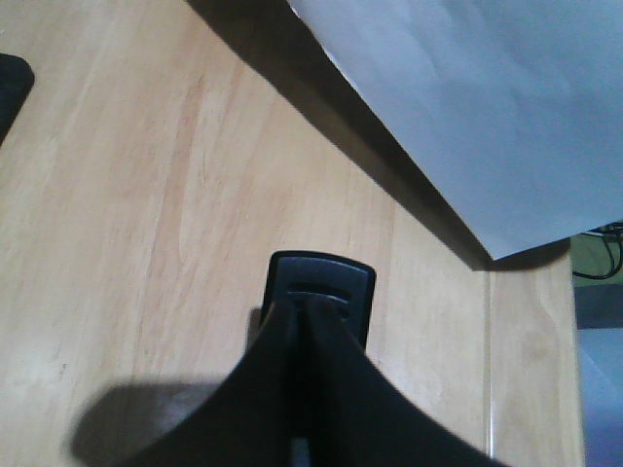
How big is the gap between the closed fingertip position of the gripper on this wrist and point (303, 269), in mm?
25

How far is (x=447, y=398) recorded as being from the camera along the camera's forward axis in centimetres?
21.0

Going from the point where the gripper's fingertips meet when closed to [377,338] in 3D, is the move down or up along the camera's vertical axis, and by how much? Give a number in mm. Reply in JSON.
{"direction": "down", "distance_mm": 25}

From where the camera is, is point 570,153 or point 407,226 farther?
point 407,226

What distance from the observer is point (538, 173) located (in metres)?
0.195

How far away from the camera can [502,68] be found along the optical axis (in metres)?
0.184

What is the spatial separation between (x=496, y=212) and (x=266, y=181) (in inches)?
4.42

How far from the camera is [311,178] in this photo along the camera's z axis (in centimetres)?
25.4

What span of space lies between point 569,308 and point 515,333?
0.099ft

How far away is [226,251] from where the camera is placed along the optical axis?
0.777 ft

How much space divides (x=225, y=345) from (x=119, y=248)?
71mm

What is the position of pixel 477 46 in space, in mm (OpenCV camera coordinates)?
(69, -64, 184)

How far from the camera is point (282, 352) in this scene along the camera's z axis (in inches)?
3.58

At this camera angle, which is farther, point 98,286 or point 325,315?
point 98,286

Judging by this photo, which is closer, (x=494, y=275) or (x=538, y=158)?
(x=538, y=158)

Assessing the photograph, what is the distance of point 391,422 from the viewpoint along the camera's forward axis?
0.226 feet

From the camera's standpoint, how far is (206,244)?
23.8 cm

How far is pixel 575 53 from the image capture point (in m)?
0.164

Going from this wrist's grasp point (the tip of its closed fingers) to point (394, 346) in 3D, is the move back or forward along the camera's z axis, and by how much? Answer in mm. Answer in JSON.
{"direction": "forward", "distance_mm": 99}

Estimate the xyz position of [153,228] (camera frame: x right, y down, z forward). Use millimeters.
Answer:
(-70, 6, 241)

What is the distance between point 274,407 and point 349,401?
0.012 metres

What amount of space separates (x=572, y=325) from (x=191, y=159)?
203mm

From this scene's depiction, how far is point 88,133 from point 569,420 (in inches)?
10.63

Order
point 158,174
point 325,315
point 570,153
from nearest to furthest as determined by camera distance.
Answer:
point 325,315 < point 570,153 < point 158,174

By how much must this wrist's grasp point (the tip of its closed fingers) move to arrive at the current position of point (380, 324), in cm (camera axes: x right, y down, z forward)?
(3.9, 2.0, 10.3)

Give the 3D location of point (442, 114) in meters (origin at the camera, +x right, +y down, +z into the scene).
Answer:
(0.062, -0.043, 0.204)

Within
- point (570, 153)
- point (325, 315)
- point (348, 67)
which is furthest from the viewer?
point (348, 67)
